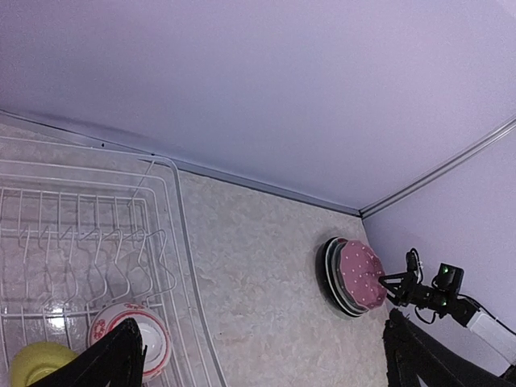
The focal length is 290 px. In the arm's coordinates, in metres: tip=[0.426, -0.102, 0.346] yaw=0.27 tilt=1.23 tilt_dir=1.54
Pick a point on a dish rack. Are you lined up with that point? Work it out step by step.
Dish rack: pixel (93, 231)
Going straight down, the gripper lands at: (103, 355)
Gap right in the picture ≈ -0.052 m
Gap up in the picture ≈ 0.174 m
Picture right, in the arm's axes = (cos(yaw), sin(yaw)) = (cos(0.27), sin(0.27)) = (0.964, 0.267)
Picture up, in the arm's axes = (-sin(yaw), cos(yaw)) = (-0.267, 0.964)
Move = gap right · picture right + gap up · picture up = -0.052 · (0.964, 0.267) + 0.174 · (-0.267, 0.964) = (-0.097, 0.154) m
Target = tip + move = (0.426, -0.102) + (-0.097, 0.154) = (0.329, 0.052) m
Length of the move = √((-0.097)² + 0.154²) = 0.182 m
Lined up (within 0.02 m)? 0.182 ≥ 0.02, so no
